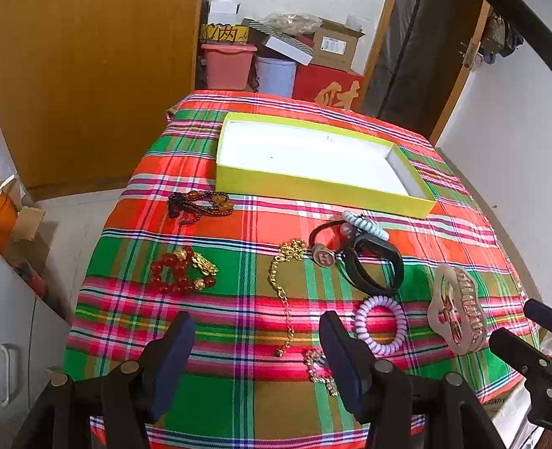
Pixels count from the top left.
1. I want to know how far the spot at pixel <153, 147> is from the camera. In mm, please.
309 millimeters
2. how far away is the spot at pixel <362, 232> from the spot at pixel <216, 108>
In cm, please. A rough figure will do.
35 centimeters
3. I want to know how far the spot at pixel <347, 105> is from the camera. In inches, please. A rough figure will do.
51 inches
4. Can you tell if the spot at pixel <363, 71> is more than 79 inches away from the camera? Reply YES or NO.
NO
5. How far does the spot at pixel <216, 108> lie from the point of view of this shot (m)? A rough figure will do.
0.43 meters
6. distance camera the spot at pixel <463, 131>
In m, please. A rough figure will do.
1.55 meters
